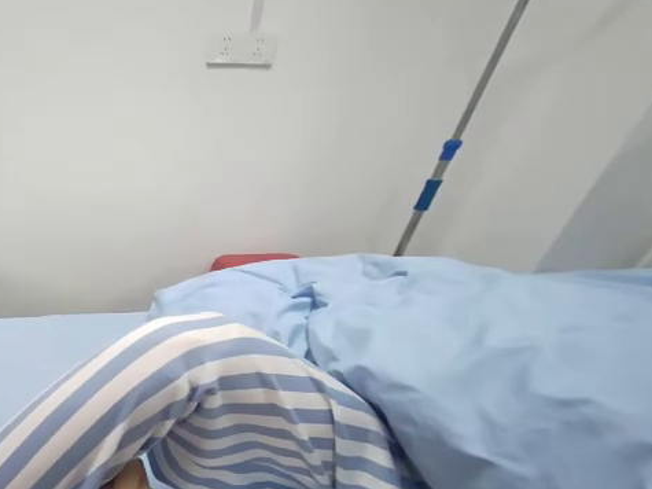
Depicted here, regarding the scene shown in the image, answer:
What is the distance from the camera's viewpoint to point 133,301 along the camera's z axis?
3.960 ft

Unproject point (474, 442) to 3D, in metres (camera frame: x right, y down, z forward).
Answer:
(0.100, 0.189, 0.373)

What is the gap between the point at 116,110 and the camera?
3.664ft

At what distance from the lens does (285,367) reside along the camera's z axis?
0.336m

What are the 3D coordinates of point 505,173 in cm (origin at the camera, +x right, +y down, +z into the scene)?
(38.8, -21.3, 149.6)

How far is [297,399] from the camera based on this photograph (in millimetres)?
337

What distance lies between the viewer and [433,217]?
1.565 m

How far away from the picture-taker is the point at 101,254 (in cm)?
109.2

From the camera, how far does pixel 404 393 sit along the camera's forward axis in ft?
1.338

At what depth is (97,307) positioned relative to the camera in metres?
1.148

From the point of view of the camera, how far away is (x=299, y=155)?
1404 millimetres
